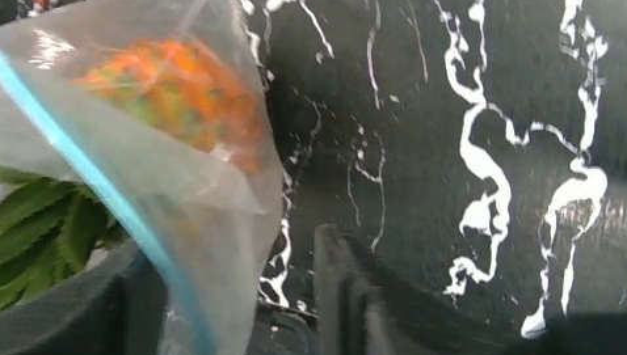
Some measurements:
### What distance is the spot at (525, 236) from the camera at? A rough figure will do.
276 mm.

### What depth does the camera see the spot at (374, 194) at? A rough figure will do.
314 mm.

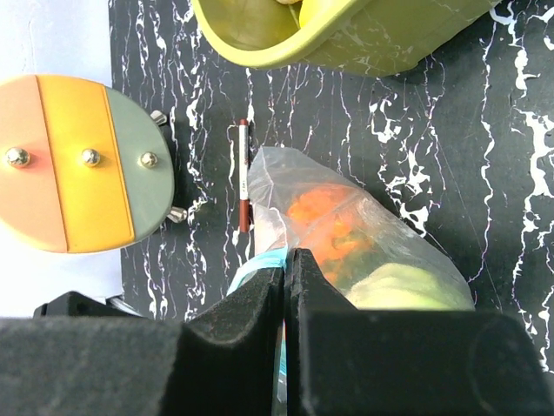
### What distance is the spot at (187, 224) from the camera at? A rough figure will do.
595 mm.

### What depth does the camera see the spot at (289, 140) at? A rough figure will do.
435 mm.

